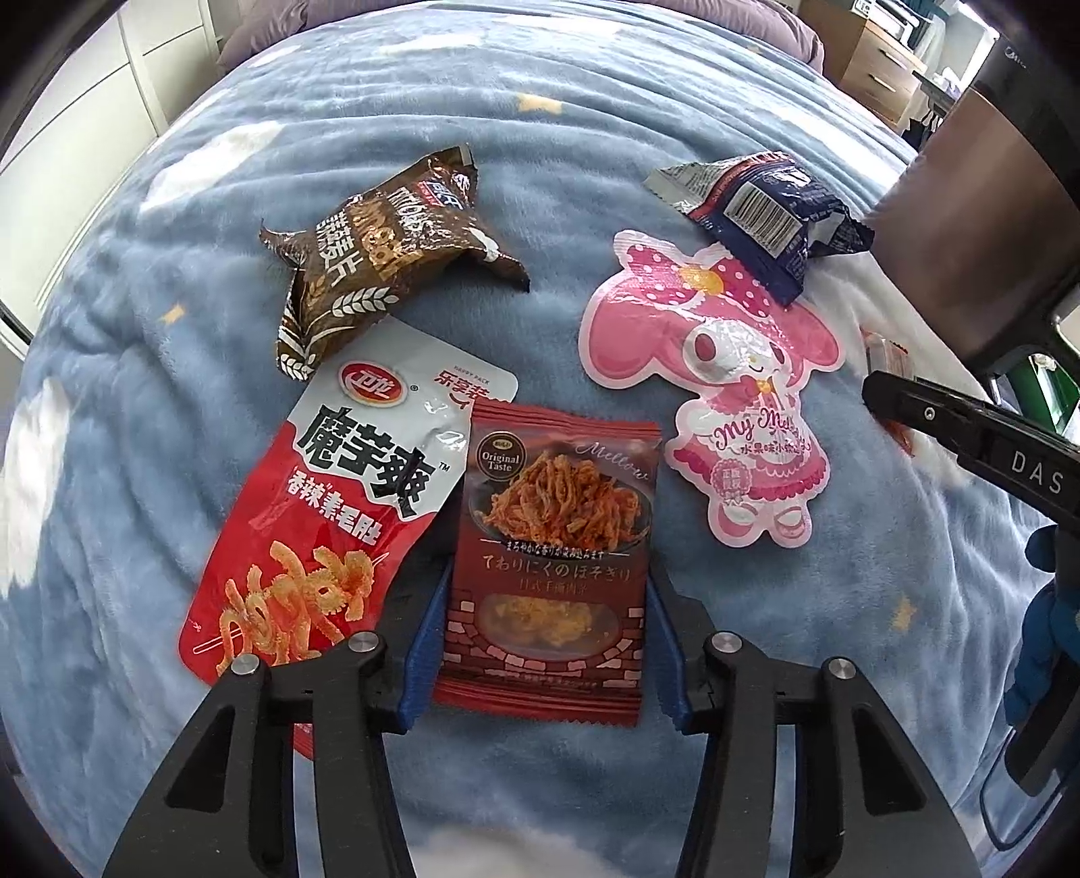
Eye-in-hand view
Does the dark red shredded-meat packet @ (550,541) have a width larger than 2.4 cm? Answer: Yes.
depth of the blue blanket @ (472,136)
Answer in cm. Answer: 15.9 cm.
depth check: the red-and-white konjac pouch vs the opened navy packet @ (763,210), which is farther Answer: The opened navy packet.
